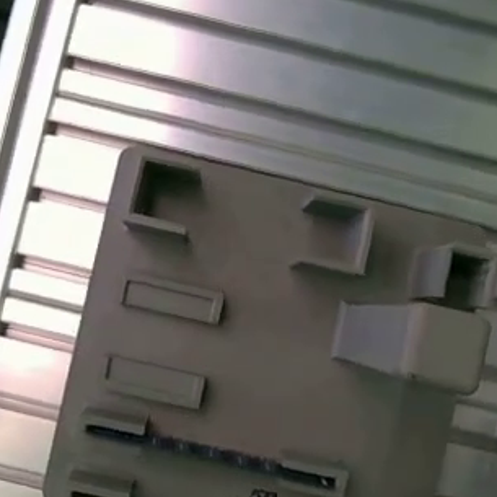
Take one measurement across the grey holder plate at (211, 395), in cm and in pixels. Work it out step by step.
True size ~ 21.7 cm
Opposite edges: (81, 321), (452, 408)
Apparent size = sqrt((452 - 81)**2 + (408 - 321)**2) = 381 px
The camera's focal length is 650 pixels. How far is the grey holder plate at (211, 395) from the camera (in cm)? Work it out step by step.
Depth = focal length * true size / apparent size = 650 * 21.7 / 381 = 37.0 cm
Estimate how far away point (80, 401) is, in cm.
36.1
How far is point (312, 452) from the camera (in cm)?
36.5
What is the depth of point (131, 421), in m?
0.34
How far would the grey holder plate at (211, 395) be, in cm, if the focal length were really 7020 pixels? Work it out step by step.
Depth = focal length * true size / apparent size = 7020 * 21.7 / 381 = 399.8 cm
